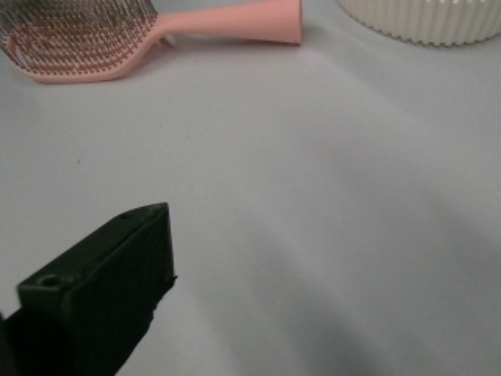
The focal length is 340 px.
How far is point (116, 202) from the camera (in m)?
0.18
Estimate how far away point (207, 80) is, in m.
0.23
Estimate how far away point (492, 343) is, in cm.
12.8
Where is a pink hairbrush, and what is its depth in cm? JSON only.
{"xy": [72, 41], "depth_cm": 24.6}
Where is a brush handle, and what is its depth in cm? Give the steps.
Pixel: (265, 19)
Edge pixels: (157, 21), (301, 21)
Size in pixels = 301 − 157 = 144 px
Actual size ≈ 10.4 cm
Depth = focal length × actual size / size in pixels = 340 × 10.4 / 144 = 24.6 cm
